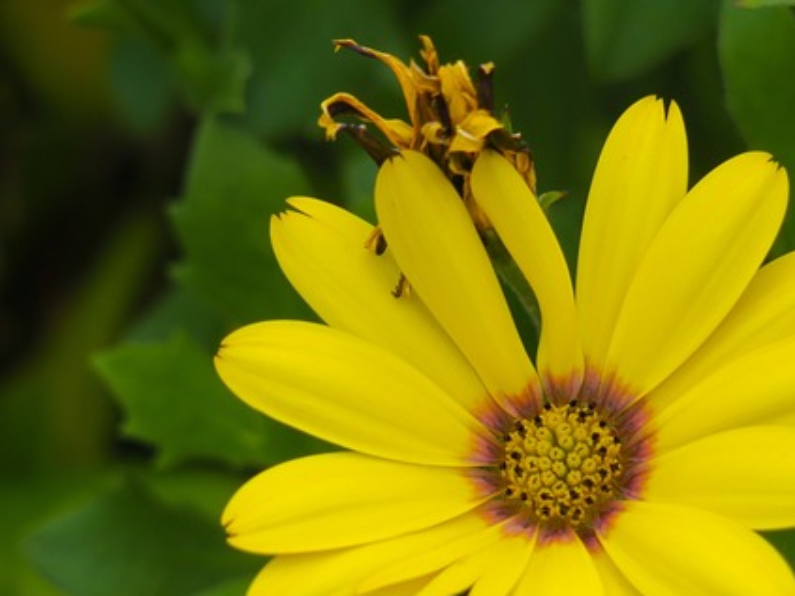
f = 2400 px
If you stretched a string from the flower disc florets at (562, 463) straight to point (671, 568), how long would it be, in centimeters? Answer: 3.0 cm
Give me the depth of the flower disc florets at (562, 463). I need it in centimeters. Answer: 22.4 cm
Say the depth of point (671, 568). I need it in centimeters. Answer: 19.6 cm
